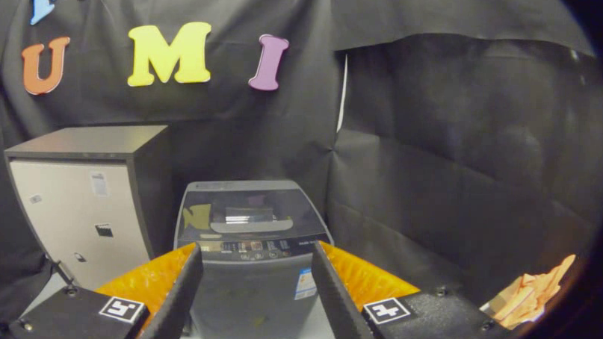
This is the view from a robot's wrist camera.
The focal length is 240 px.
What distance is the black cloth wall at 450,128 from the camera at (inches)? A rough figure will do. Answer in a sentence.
The distance from the camera to the black cloth wall at 450,128 is 25 in.
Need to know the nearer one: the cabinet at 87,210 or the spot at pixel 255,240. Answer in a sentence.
For the cabinet at 87,210 versus the spot at pixel 255,240, closer to the camera is the cabinet at 87,210.
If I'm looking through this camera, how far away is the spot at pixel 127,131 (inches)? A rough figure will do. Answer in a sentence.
The estimated depth of the spot at pixel 127,131 from the camera is 21 in.
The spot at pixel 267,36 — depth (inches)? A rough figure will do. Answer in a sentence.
The z-distance from the camera to the spot at pixel 267,36 is 35 in.
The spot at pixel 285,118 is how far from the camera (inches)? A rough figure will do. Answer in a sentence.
The distance between the lens and the spot at pixel 285,118 is 43 in.
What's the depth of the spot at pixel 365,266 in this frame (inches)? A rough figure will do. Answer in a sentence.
From the viewpoint of this photo, the spot at pixel 365,266 is 5 in away.
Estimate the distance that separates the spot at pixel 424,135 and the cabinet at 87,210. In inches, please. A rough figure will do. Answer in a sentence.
Measured in 3D, the distance from the spot at pixel 424,135 to the cabinet at 87,210 is 38 in.
